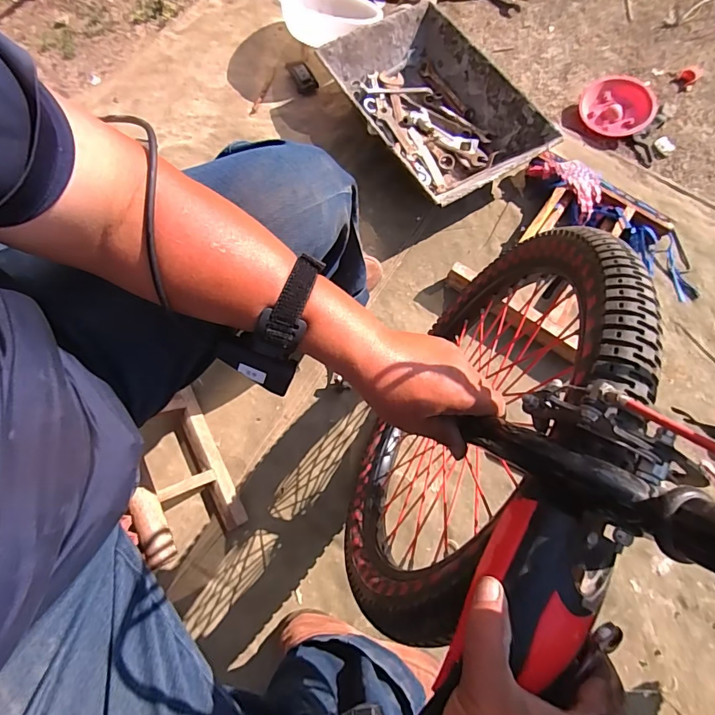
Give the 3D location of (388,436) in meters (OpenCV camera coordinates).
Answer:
(0.052, 0.131, 0.719)

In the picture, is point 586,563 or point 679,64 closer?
point 586,563

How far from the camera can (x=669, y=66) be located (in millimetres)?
1002

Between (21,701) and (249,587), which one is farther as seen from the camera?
(249,587)

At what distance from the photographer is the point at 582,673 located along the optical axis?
268mm

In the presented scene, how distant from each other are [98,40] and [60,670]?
1.41 meters

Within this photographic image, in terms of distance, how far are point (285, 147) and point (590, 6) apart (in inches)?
45.52

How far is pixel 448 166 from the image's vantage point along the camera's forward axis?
2.975 feet

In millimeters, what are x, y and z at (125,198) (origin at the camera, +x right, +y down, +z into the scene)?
(-146, -101, 262)

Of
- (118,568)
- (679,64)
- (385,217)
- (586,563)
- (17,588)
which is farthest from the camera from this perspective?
(679,64)

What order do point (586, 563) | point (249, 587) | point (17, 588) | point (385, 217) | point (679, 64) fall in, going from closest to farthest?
point (17, 588), point (586, 563), point (249, 587), point (385, 217), point (679, 64)

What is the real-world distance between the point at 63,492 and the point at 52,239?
0.504 feet

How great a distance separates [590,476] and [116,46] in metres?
1.44

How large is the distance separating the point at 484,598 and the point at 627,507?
0.10 metres

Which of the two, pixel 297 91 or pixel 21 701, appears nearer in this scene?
pixel 21 701

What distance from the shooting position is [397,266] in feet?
2.85

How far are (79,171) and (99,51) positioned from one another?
1.22 meters

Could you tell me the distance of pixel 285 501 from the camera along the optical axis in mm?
754

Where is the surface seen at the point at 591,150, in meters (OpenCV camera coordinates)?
(0.534, -0.476, 0.952)

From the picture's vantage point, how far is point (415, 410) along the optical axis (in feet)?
1.13

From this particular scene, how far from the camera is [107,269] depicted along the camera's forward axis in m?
0.29

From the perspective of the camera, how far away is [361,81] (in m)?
0.93

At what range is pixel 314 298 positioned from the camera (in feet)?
1.07
